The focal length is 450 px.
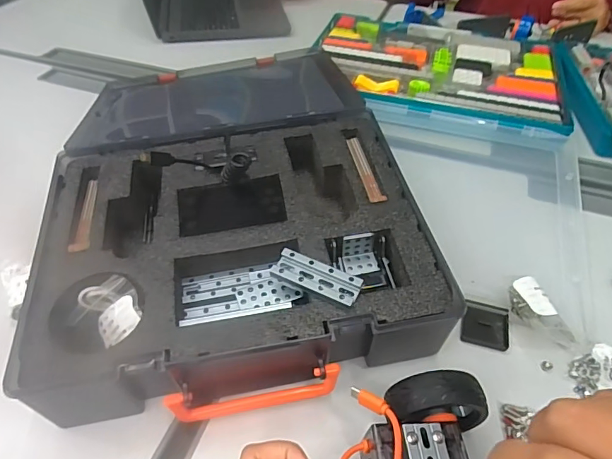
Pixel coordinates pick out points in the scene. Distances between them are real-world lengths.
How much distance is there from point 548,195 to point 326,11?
577 mm

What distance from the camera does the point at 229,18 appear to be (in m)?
0.81

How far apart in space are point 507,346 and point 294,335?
0.618ft

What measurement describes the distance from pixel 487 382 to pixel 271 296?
186mm

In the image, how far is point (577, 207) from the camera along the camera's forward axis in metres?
0.45

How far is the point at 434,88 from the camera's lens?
593mm

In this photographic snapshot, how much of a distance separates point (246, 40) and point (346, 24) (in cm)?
17.3

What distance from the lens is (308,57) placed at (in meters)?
0.61

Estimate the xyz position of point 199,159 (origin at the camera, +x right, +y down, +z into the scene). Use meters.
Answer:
(-0.098, -0.064, 0.408)

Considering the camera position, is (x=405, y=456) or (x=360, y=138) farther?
(x=360, y=138)

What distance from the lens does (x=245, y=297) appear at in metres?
0.33

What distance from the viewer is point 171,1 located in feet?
2.77

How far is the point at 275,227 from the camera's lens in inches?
14.01

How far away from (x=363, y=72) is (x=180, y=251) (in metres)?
0.40

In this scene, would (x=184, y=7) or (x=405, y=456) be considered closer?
(x=405, y=456)

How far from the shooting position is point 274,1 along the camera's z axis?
867 millimetres

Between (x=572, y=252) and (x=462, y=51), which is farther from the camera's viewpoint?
(x=462, y=51)

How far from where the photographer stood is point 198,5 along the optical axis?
838 mm

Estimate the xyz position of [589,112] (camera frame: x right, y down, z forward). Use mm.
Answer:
(362, -149, 568)

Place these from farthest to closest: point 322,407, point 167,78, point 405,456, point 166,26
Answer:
point 166,26 → point 167,78 → point 322,407 → point 405,456

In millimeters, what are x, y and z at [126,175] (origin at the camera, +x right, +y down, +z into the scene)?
(-161, -49, 400)

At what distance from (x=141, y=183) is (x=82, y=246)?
88 mm

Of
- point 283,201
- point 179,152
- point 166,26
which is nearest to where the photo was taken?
point 283,201
